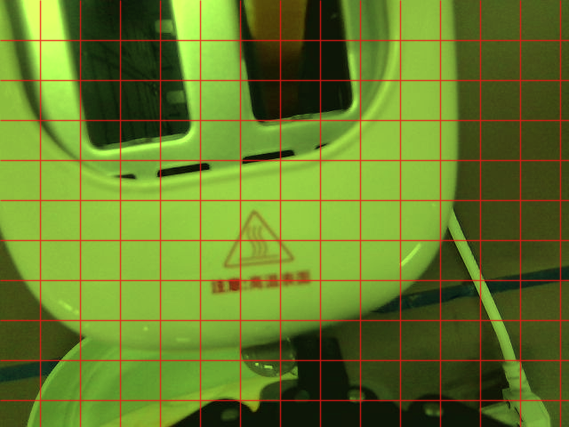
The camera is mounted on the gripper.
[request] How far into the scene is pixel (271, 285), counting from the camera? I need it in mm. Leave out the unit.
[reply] 106
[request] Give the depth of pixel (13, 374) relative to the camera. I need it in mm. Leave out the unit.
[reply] 266
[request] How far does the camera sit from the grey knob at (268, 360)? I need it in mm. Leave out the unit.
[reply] 127
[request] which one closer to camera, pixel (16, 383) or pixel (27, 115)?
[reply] pixel (27, 115)
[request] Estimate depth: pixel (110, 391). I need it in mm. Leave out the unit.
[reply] 262
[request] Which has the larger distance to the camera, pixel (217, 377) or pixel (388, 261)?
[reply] pixel (217, 377)
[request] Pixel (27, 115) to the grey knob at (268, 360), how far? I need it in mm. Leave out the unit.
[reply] 95
